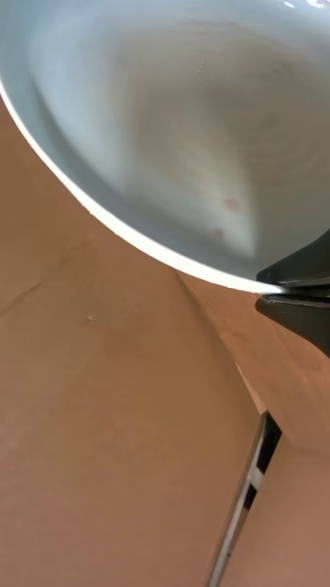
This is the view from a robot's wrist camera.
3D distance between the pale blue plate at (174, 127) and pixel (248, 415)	894 mm
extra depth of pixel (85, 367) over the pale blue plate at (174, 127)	373 mm
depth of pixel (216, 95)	134 mm
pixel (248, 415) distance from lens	869 mm
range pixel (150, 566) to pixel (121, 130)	748 mm
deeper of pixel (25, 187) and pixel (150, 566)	pixel (150, 566)
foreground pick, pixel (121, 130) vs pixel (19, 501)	pixel (121, 130)
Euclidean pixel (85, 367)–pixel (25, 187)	300 mm
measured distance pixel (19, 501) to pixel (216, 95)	522 mm
